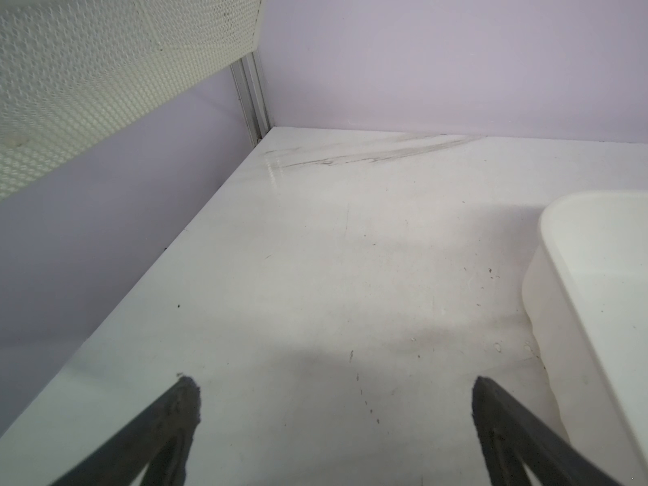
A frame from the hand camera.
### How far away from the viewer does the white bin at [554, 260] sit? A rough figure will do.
I'd say 13 centimeters.

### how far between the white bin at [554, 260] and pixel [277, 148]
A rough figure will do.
About 35 centimeters apart.

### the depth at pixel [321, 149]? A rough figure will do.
I'd say 38 centimeters.

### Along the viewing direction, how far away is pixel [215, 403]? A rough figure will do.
The depth is 18 centimeters.

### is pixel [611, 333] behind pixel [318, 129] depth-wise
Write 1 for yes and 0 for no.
0

